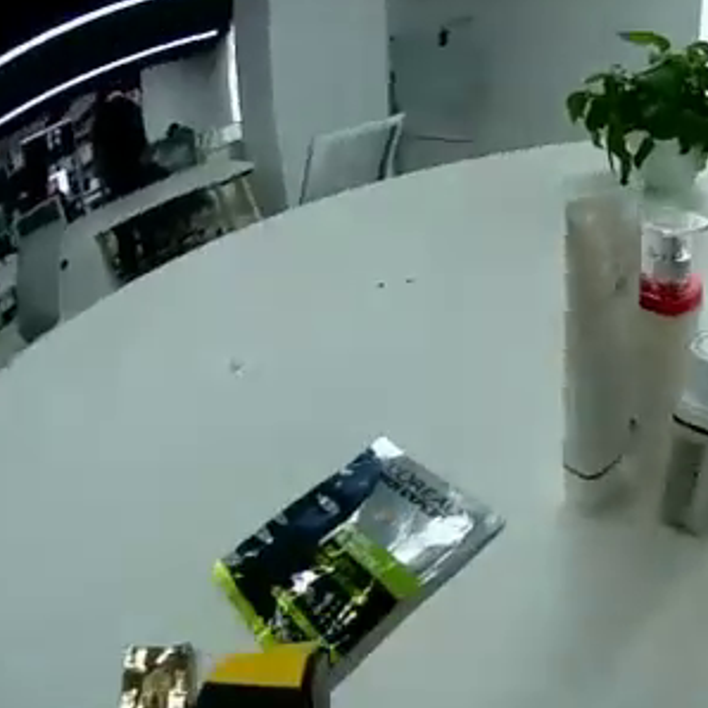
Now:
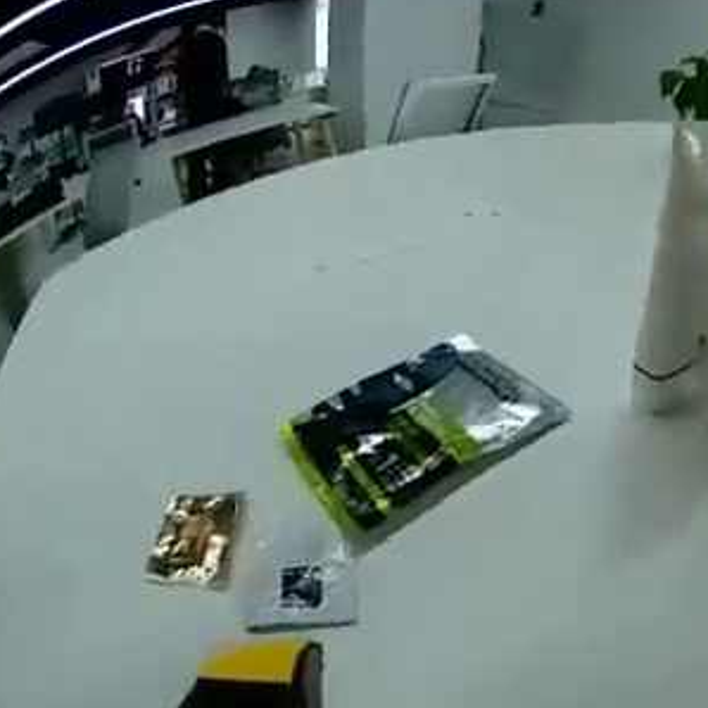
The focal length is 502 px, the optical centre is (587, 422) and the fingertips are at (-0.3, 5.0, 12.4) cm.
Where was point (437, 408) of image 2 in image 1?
[366, 534]
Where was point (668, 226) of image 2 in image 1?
[578, 324]
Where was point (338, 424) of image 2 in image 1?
[270, 561]
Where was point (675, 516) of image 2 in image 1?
[629, 624]
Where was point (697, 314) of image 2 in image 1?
[623, 399]
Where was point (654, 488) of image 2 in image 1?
[603, 597]
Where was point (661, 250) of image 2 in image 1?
[574, 351]
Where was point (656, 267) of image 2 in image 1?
[571, 369]
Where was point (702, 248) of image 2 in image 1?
[619, 335]
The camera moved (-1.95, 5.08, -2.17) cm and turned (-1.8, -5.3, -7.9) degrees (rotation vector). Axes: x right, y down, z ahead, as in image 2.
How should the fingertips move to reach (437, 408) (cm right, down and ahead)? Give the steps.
In image 1: (366, 534)
Lens distortion: too large to triangulate
Depth ~ 31.7 cm
Right of the camera ~ -9.8 cm
Down from the camera ~ -0.9 cm
Offset = (right, down, depth) - fingertips = (-9.8, -0.9, 31.7) - (-0.3, 5.0, 12.4) = (-9.5, -5.9, 19.3) cm
Between the fingers? no
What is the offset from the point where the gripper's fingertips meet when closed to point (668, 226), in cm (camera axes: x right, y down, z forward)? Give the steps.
In image 1: (578, 324)
Lens distortion: too large to triangulate
Depth ~ 24.5 cm
Right of the camera ~ 4.3 cm
Down from the camera ~ -10.2 cm
Offset = (right, down, depth) - fingertips = (4.3, -10.2, 24.5) - (-0.3, 5.0, 12.4) = (4.6, -15.2, 12.1) cm
Between the fingers? no
